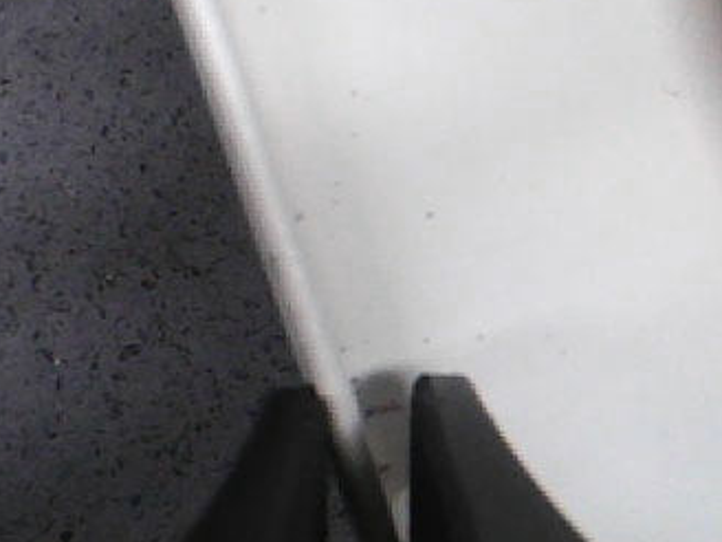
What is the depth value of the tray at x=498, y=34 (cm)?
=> Roughly 14.4 cm.
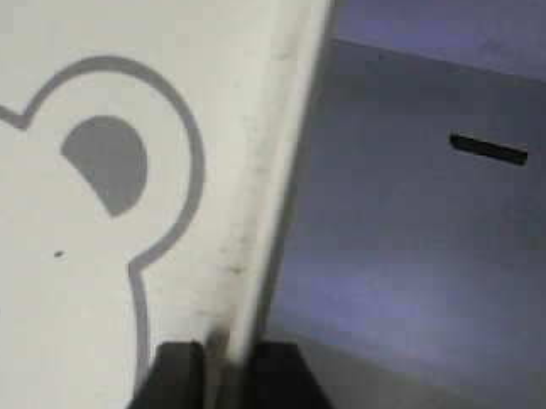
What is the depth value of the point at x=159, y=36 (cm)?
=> Roughly 15.2 cm.
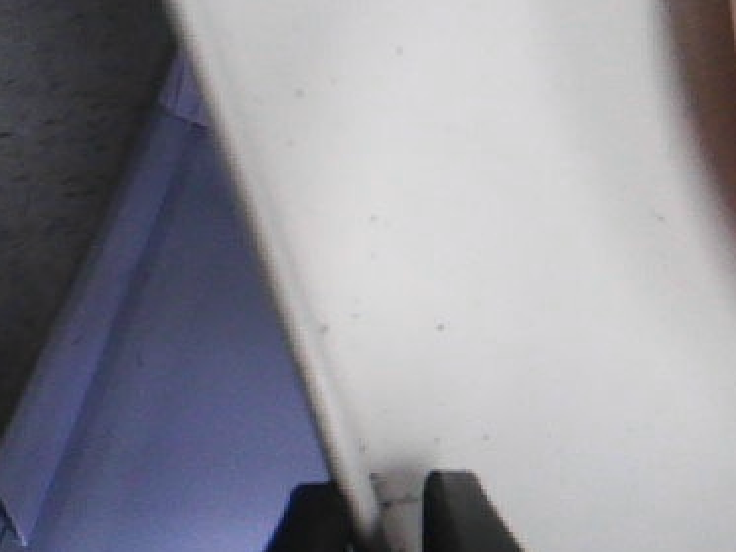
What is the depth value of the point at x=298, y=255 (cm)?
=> Roughly 13.2 cm.
